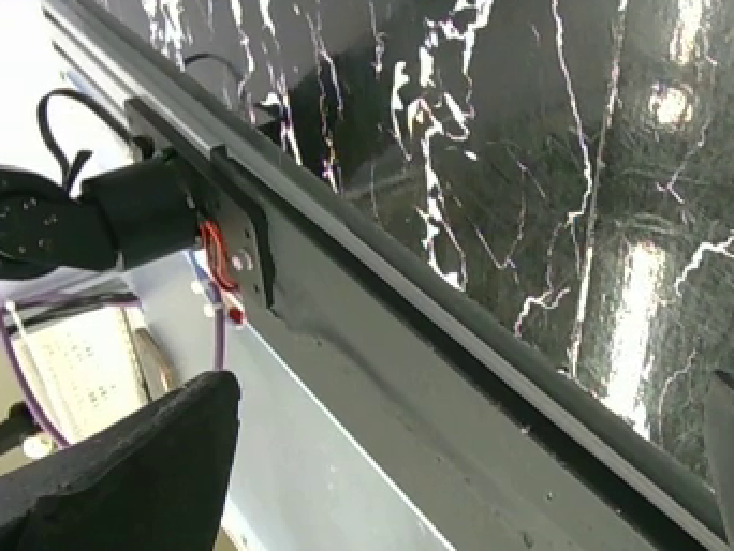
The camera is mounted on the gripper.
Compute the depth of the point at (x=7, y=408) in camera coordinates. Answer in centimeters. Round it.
149 cm.
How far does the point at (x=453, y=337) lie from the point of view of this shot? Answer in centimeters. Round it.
37 cm.
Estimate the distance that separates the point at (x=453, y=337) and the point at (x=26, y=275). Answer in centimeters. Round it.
27 cm.
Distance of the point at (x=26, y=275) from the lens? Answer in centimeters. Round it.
50 cm.
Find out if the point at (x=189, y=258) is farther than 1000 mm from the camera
No.
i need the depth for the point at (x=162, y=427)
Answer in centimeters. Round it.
12 cm.
